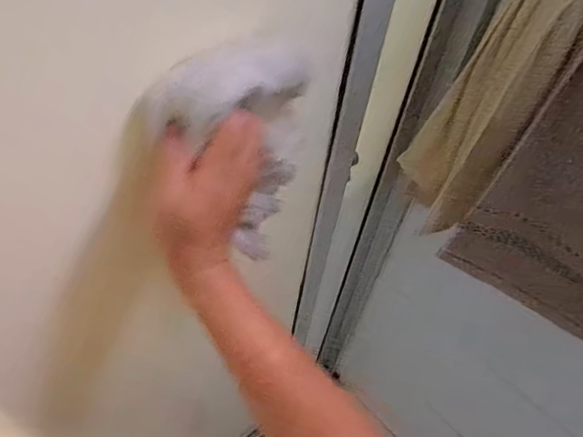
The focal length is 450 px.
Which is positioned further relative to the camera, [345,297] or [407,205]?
[345,297]

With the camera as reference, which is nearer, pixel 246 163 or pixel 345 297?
pixel 246 163

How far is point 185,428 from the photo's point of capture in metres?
1.198

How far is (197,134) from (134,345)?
3.322ft

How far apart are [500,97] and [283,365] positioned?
40.3 centimetres

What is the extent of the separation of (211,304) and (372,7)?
1.041ft

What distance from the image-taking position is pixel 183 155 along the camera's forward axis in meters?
0.328

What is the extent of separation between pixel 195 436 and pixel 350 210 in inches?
31.74

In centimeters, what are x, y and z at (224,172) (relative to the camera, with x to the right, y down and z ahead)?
(-5.1, -3.4, 33.6)

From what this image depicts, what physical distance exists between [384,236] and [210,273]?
0.648m

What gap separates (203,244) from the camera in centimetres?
33.3

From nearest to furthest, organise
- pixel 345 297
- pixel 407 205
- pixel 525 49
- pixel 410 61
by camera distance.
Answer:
pixel 525 49, pixel 410 61, pixel 407 205, pixel 345 297

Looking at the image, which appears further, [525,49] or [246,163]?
[525,49]

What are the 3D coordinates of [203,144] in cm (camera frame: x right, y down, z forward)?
(-6.5, -5.4, 32.5)

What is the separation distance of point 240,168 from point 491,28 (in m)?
0.374

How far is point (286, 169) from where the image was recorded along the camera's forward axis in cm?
49.6

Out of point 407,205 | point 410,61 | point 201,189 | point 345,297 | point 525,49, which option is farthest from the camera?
point 345,297

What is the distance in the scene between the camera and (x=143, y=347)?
3.898 ft

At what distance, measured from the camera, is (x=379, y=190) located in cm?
86.9

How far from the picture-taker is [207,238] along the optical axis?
33.5cm

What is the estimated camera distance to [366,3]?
445mm

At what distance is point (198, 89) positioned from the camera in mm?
319

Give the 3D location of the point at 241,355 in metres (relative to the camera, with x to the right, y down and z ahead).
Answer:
(-0.039, 0.105, 0.336)
